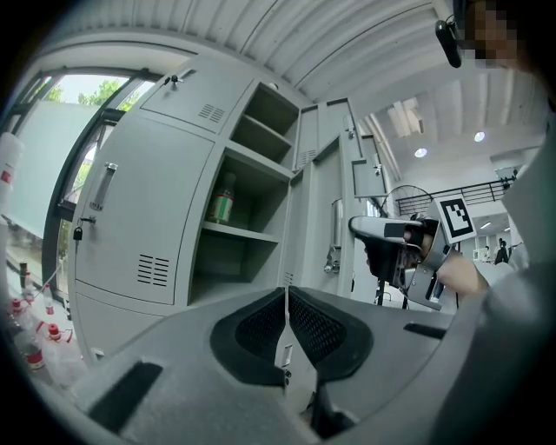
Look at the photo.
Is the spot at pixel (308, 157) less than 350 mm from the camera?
No.
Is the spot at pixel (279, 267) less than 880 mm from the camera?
Yes.
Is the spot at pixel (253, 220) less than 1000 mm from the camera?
Yes.
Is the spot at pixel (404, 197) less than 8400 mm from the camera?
Yes.
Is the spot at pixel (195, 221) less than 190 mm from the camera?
No.
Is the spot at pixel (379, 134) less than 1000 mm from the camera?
No.
